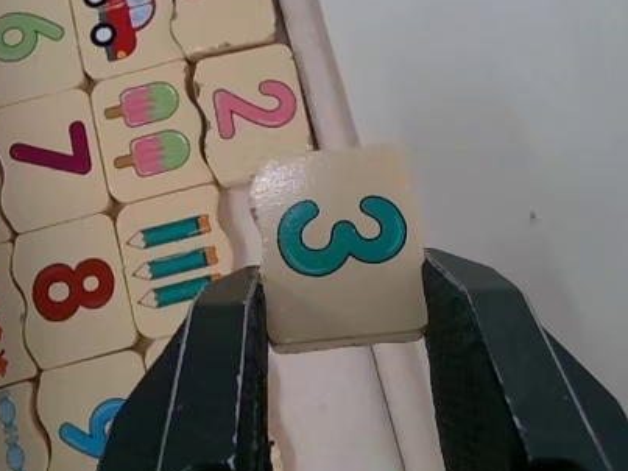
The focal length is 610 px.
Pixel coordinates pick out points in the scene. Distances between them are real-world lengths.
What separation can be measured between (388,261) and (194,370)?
0.041m

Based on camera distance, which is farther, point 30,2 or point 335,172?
point 30,2

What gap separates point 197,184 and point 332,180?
0.065m

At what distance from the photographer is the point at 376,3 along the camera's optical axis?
17.4cm

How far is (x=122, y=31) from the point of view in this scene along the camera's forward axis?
0.168 meters

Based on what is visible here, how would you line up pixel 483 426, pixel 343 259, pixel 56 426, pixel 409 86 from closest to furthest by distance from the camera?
pixel 483 426 → pixel 343 259 → pixel 56 426 → pixel 409 86

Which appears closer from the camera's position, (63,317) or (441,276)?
(441,276)

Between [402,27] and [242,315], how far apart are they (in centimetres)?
12.0

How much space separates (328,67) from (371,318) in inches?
3.68

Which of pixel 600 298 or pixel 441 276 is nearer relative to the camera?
pixel 441 276

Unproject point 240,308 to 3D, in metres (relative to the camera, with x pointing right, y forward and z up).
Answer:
(-0.010, 0.081, -0.010)

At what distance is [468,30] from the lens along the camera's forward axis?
6.80 inches

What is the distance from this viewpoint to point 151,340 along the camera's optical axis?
0.503 ft

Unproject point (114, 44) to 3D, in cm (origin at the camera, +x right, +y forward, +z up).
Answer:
(-5.5, 16.7, 5.3)

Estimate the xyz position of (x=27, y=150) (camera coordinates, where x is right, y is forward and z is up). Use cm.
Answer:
(-7.7, 16.1, 2.3)

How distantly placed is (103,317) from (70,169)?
41 mm

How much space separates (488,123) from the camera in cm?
16.8

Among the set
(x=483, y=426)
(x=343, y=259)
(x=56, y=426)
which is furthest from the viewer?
(x=56, y=426)

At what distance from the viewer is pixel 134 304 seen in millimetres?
155

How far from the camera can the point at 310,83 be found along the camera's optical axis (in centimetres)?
16.8

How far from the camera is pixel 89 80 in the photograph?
0.166m

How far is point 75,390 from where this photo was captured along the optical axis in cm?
15.1

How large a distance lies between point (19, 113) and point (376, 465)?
13.2 centimetres
